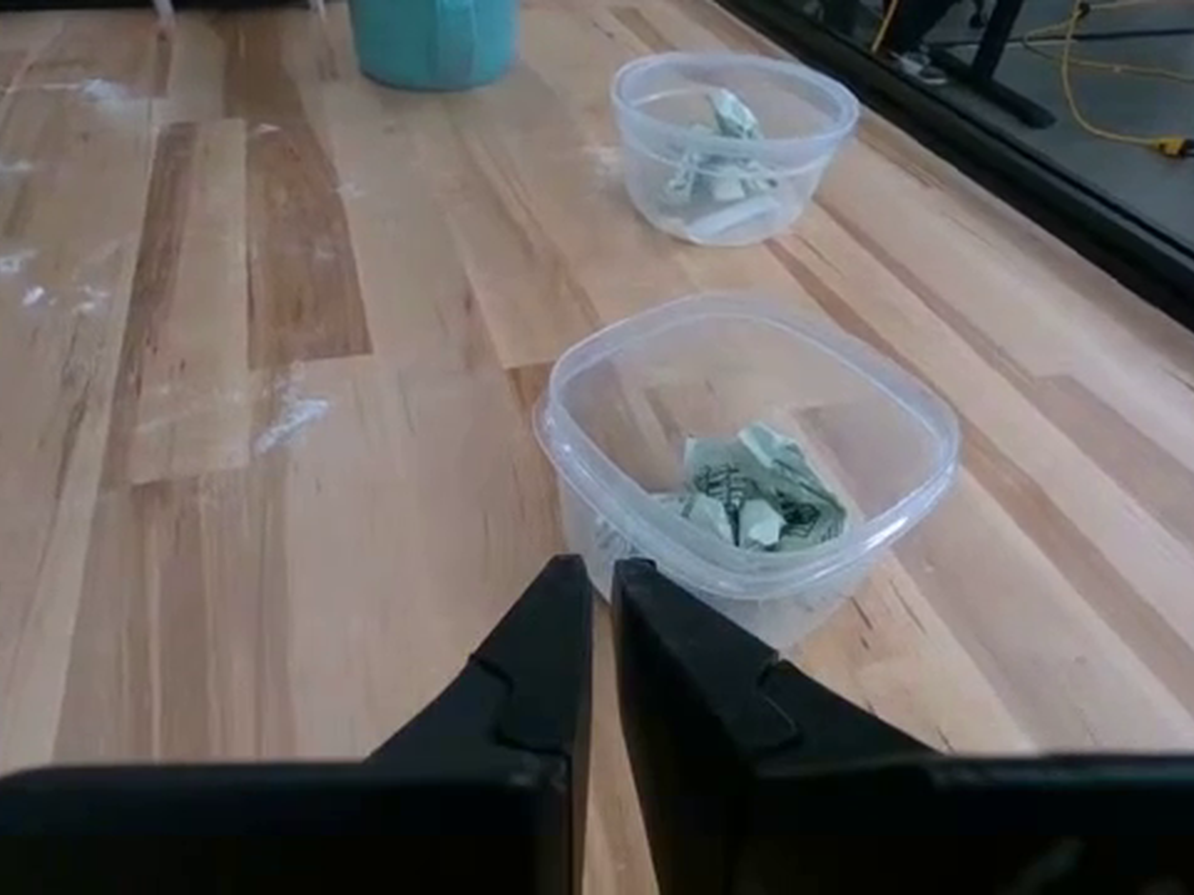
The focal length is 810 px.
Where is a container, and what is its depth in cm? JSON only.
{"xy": [715, 364], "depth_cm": 29.5}
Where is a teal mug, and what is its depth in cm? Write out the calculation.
Position in the image: (434, 45)
Edge pixels: (356, 44), (513, 44)
Span in the image = 513 - 356 = 157 px
Physical span ≈ 9.3 cm
Depth = focal length · physical span / span in the image = 810 · 9.3 / 157 = 48.0 cm
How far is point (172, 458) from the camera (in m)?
0.25
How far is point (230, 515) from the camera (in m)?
0.23
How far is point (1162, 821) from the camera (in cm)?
3.6
